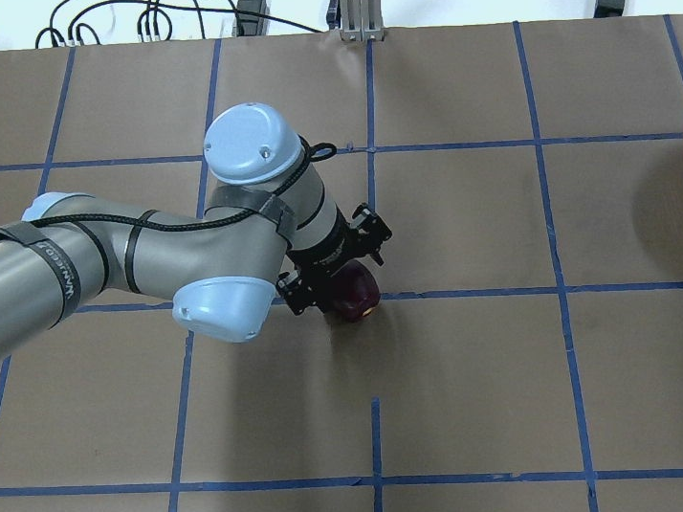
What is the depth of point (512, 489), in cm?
77.3
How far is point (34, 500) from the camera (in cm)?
79.8
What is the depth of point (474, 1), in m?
1.207
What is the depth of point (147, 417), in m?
0.833
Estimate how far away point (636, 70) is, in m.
1.016
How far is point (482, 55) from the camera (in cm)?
104.3
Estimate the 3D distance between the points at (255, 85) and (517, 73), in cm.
40.4
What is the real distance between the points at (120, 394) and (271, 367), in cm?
19.3
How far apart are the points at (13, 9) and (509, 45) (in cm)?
92.6
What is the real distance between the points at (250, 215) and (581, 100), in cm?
65.7
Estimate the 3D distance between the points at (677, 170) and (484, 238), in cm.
29.5
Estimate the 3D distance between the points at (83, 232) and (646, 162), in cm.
76.6
